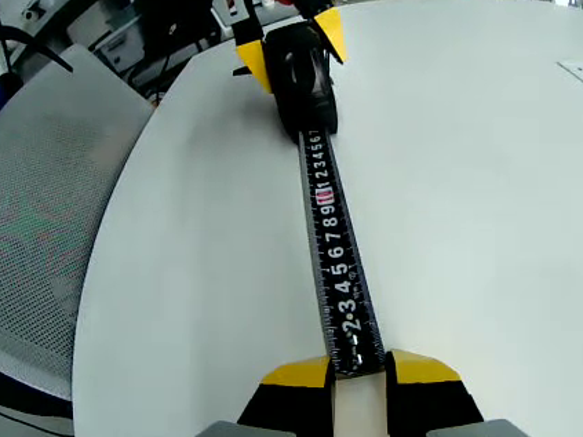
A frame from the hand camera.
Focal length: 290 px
farther from camera (point (x=415, y=144) vs the numbered blade at (x=335, y=251))	Point (x=415, y=144).
point (x=465, y=207) depth value	15 centimetres.
camera-nearest of point (x=126, y=219) and the case at (x=303, y=72)	The case at (x=303, y=72).
how much farther point (x=112, y=230) is than point (x=218, y=316)	9 centimetres.
point-to-point distance the case at (x=303, y=72)–point (x=415, y=144)	10 centimetres.
distance from camera to point (x=518, y=356)	10 centimetres.
point (x=491, y=410) camera depth	9 centimetres.
est. distance the numbered blade at (x=335, y=251) to point (x=465, y=207)	8 centimetres.
